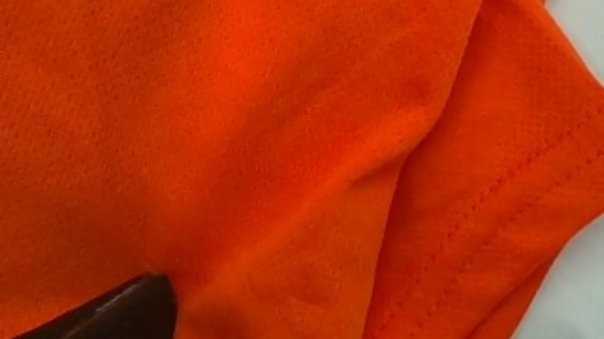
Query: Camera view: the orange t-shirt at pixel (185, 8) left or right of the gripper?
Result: left
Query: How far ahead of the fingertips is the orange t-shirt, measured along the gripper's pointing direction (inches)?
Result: 1.3
